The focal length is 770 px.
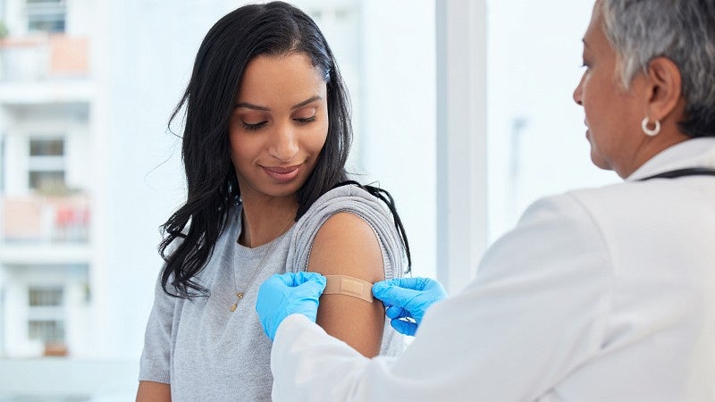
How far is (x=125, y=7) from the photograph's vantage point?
247 centimetres

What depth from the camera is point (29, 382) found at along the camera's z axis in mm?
2545

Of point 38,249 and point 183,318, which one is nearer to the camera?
point 183,318

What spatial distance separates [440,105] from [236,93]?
891 millimetres

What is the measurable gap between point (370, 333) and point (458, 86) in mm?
1010

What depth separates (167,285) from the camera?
159 cm

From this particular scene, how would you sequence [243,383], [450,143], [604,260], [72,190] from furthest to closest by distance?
[72,190] > [450,143] > [243,383] > [604,260]

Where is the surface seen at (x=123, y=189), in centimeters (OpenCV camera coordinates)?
(-75, -4, 247)

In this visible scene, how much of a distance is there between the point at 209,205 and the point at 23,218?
1.34 meters

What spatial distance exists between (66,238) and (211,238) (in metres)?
1.21

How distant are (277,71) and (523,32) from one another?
1159 millimetres

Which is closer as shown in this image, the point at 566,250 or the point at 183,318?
the point at 566,250

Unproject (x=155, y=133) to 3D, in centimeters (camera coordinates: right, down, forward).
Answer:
(-63, -21, 240)

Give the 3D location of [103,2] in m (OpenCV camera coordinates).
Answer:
(-0.84, -0.65, 2.54)

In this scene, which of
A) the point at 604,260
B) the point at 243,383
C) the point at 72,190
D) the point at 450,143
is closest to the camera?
the point at 604,260

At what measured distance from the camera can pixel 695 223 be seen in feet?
2.88

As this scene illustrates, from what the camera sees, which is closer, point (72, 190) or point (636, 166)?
point (636, 166)

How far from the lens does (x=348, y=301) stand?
126 centimetres

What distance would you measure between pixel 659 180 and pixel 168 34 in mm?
1838

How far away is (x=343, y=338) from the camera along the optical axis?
1229mm

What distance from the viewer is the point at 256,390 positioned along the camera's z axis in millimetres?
1319

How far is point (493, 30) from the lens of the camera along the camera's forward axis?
2.27 meters

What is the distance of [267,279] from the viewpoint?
1.37m
